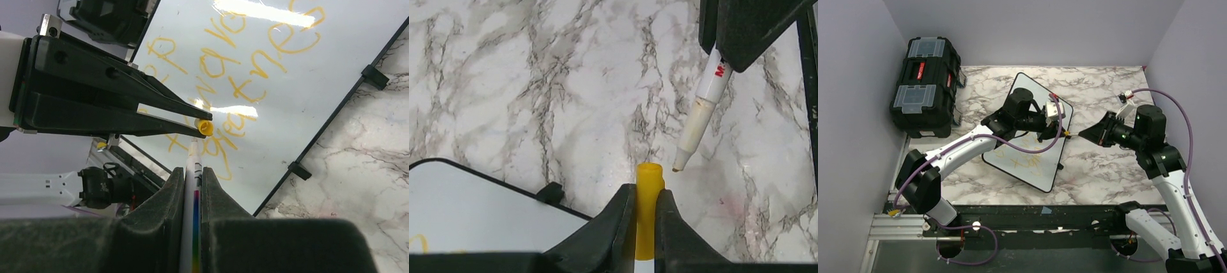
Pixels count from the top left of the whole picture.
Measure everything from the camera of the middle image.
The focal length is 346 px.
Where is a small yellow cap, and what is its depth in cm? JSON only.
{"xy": [650, 189], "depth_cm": 14.0}
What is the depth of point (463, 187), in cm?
34.6
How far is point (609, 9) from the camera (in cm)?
49.2
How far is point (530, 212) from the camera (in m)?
0.338
